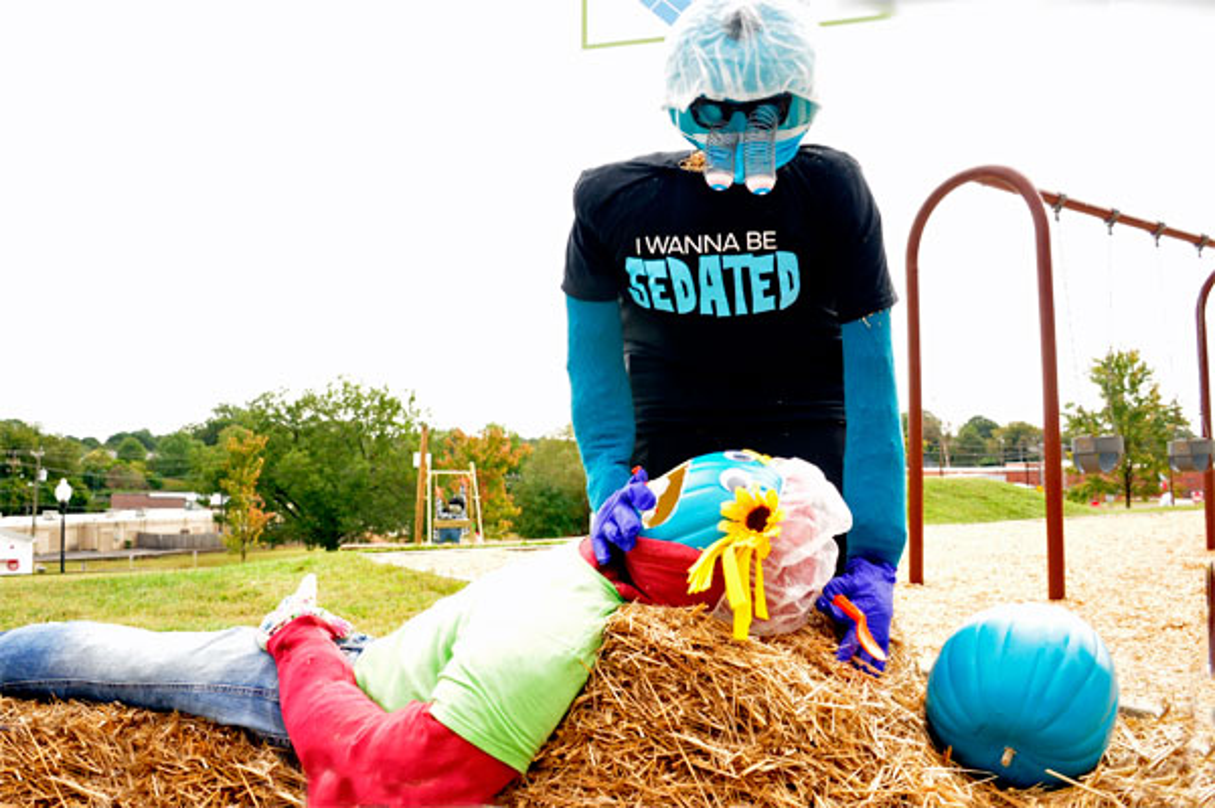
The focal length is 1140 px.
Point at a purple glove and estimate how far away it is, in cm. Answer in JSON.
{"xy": [869, 602], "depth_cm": 182.2}
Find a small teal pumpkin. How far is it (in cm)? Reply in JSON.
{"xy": [1023, 695], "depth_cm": 163.7}
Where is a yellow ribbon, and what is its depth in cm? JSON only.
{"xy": [736, 574], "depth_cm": 154.7}
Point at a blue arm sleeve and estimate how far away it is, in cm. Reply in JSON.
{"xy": [873, 442], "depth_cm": 197.3}
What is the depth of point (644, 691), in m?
1.542
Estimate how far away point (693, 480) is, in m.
1.678
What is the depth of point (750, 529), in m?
1.569
